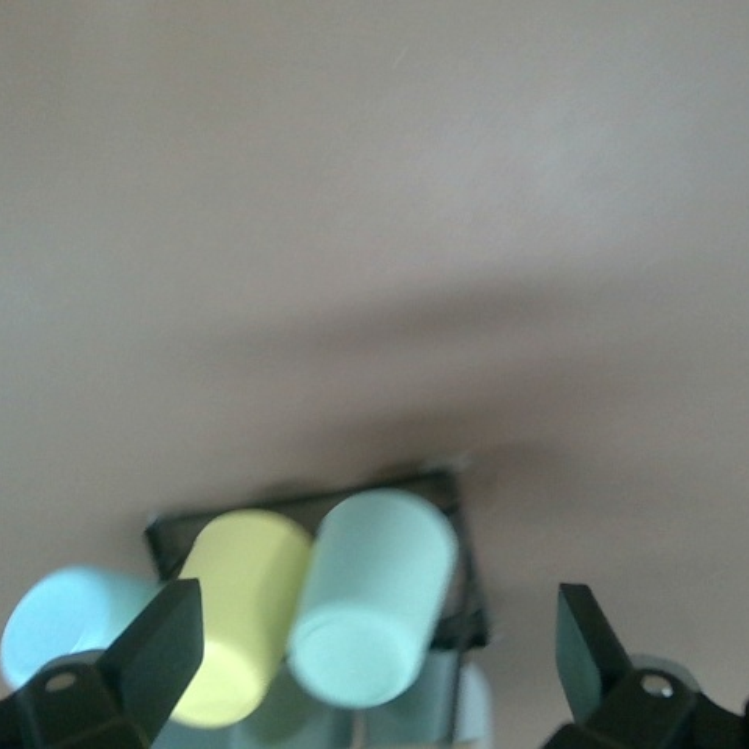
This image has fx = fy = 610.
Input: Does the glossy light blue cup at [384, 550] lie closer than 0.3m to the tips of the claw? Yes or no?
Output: Yes
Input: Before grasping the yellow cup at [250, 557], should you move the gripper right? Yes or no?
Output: No
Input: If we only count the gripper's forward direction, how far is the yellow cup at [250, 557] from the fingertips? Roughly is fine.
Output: Looking down the gripper's axis, the fingertips are behind the yellow cup at [250, 557] by 14cm.
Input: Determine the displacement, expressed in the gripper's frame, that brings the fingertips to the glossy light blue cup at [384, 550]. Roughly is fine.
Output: The TCP reaches the glossy light blue cup at [384, 550] after a tool-frame translation of 1cm left, 4cm down and 12cm forward.
